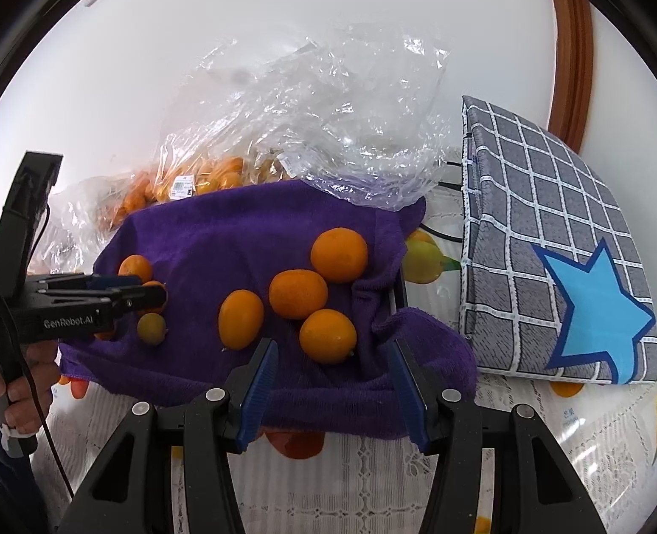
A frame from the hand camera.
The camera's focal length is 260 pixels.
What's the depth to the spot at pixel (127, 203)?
I'd estimate 13.0 in.
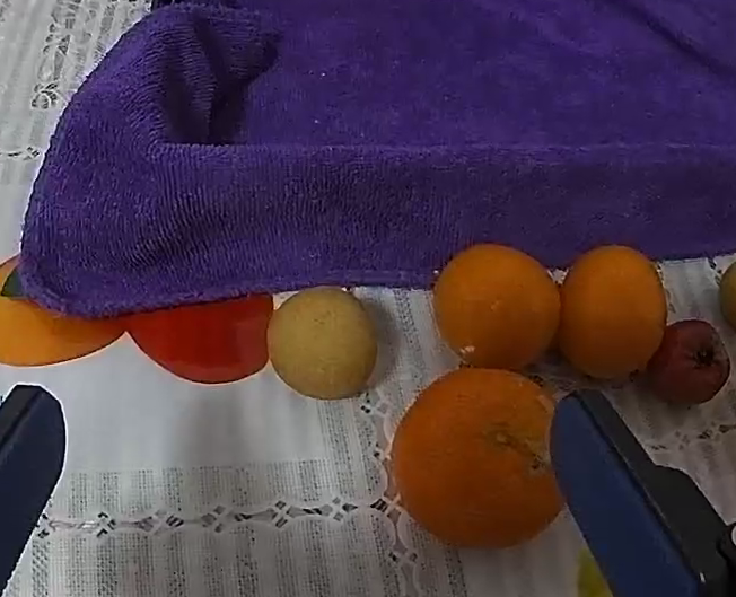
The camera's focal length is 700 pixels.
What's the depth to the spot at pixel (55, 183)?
I'd estimate 6.7 in.
